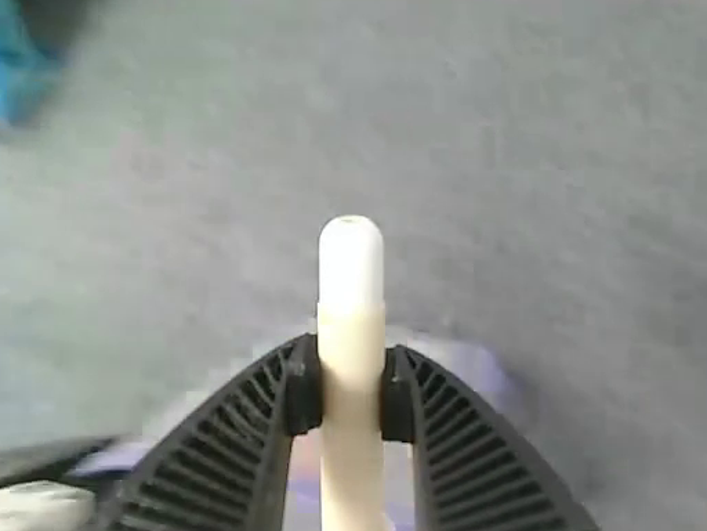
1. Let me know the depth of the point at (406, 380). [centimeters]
11.7
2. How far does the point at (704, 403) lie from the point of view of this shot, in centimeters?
31.8
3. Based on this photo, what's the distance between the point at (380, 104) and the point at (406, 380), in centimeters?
38.1
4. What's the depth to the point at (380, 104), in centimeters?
46.9
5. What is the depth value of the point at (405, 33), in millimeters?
488
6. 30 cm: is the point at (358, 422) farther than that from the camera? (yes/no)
no
